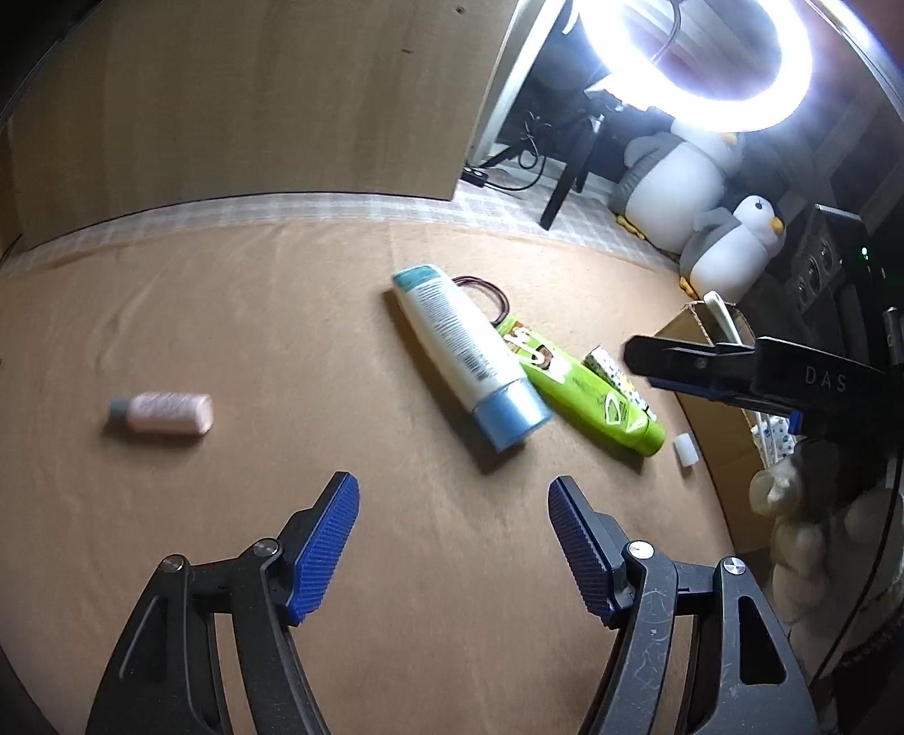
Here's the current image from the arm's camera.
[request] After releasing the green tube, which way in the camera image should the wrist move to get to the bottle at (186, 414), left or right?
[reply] left
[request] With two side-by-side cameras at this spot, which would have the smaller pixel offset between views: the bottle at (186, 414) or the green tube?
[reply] the green tube
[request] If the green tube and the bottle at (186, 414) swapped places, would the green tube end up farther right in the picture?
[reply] no
